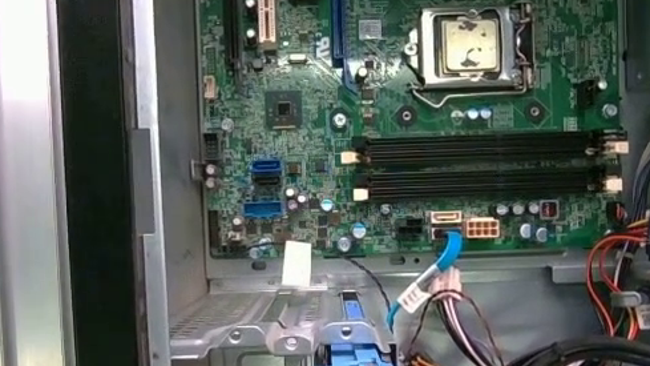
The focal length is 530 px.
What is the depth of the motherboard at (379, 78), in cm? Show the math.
True size ≈ 24.3 cm
Endpoints: (201, 84), (617, 72)
Apparent size = sqrt((617 - 201)^2 + (84 - 72)^2) = 416 px
Depth = focal length * true size / apparent size = 530 * 24.3 / 416 = 31.0 cm
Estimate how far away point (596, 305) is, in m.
0.298
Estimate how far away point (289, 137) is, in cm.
30.9
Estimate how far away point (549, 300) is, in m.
0.321
